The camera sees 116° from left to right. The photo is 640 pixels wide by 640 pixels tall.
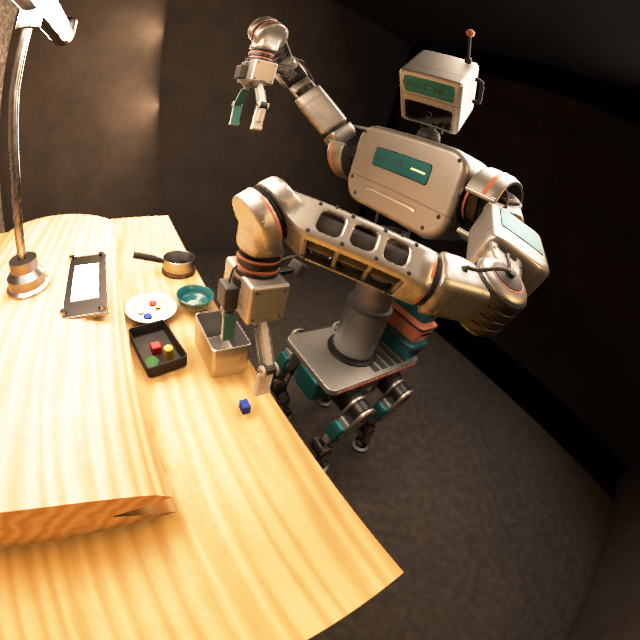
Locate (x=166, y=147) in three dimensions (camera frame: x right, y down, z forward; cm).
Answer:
(-120.3, -135.2, 202.2)

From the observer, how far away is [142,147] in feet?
6.258

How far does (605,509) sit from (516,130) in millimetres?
3259

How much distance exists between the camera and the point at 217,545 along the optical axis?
381 mm

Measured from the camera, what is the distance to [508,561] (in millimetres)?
1022

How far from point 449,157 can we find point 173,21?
2.356 metres

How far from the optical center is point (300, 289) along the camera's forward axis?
265.6 centimetres

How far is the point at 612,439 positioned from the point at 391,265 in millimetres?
3148

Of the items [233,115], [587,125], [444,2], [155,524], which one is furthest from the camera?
[587,125]

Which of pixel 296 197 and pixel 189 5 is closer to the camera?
pixel 296 197

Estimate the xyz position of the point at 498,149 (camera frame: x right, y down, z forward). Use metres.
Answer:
(1.720, -1.643, 2.401)

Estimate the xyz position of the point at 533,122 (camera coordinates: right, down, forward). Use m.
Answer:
(1.960, -1.813, 2.034)

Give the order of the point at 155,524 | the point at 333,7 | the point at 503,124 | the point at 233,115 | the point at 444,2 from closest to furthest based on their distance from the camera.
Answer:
the point at 155,524 → the point at 233,115 → the point at 444,2 → the point at 333,7 → the point at 503,124

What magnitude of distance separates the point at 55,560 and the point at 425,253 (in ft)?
2.287

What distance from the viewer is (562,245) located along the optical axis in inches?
83.65

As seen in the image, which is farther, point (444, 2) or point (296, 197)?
point (444, 2)

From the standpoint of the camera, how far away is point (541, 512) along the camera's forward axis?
4.189ft

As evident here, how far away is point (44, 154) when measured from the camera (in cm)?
144.4

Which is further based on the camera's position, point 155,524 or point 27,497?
point 155,524

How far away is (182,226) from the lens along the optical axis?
8.268 feet

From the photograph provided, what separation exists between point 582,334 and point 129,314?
10.133 feet

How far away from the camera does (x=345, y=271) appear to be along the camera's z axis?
412 millimetres

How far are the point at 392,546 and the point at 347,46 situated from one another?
12.128 ft
